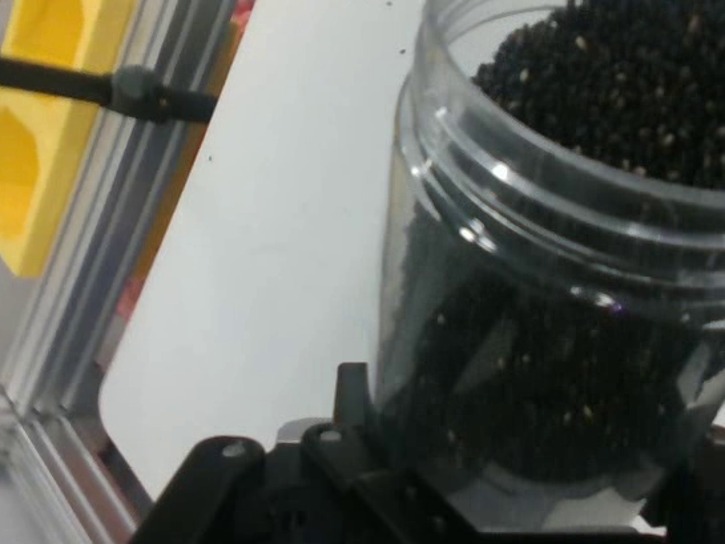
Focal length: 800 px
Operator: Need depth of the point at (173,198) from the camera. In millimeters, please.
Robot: 754 mm
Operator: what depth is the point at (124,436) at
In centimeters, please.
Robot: 62.5 cm
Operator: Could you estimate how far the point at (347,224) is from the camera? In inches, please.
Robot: 18.8 in
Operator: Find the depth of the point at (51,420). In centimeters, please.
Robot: 82.6 cm
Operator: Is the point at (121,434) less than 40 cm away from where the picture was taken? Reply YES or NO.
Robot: NO
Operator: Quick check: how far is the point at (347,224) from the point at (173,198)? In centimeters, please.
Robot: 32.7 cm
